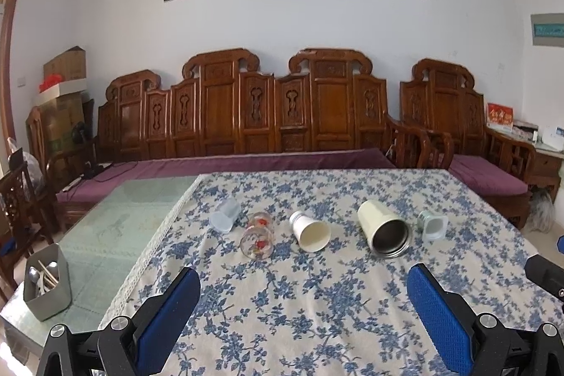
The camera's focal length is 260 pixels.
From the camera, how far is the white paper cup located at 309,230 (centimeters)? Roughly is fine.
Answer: Around 51 centimeters.
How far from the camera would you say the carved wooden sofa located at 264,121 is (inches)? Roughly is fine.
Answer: Around 60 inches.
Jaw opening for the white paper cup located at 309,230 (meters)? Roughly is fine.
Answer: Around 0.09 meters.
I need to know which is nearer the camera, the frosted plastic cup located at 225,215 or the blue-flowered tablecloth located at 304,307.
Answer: The blue-flowered tablecloth.
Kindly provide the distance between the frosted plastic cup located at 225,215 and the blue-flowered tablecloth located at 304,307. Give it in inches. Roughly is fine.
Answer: Around 12 inches.
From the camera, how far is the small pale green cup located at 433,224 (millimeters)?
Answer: Around 535 millimeters.
